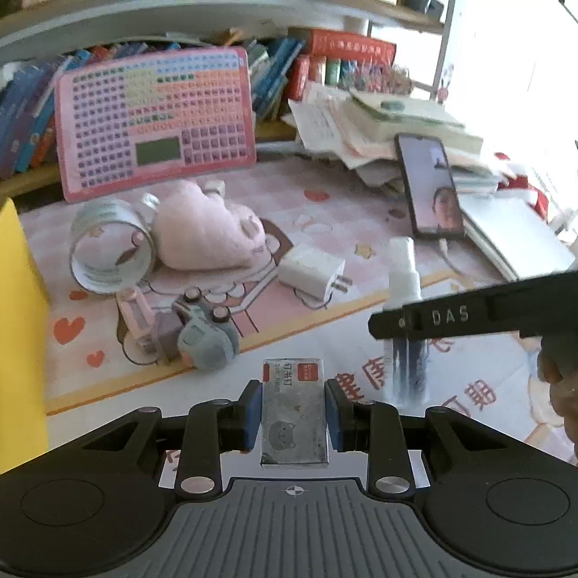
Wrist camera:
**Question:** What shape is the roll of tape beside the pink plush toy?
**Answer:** It is a round ring with a hollow centre.

**Question:** What's the depth to the tape roll at (x=110, y=250)?
**Answer:** The depth is 0.333 m.

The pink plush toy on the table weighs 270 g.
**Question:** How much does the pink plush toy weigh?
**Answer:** The pink plush toy weighs 270 g.

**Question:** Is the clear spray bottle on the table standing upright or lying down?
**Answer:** Standing upright

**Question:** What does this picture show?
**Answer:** A black gripper is over a cluttered table holding a pink plush toy, a white charger, a roll of tape, a spray bottle and a phone, with books behind them.

